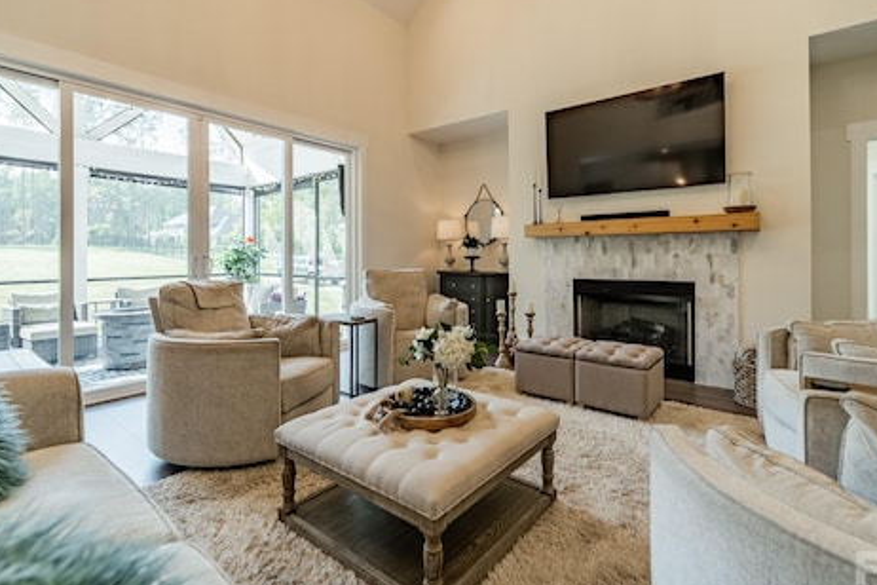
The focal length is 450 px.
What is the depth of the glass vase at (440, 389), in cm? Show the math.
Opposite edges: (440, 364), (443, 415)
Physical size ≈ 20.2 cm
Apparent size = √((443 - 440)² + (415 - 364)²) = 51 px
Depth = focal length · physical size / apparent size = 450 · 20.2 / 51 = 178.2 cm
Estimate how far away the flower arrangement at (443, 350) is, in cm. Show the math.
Opposite edges: (410, 346), (487, 350)
Physical size ≈ 31.4 cm
Apparent size = √((487 - 410)² + (350 - 346)²) = 77 px
Depth = focal length · physical size / apparent size = 450 · 31.4 / 77 = 183.5 cm
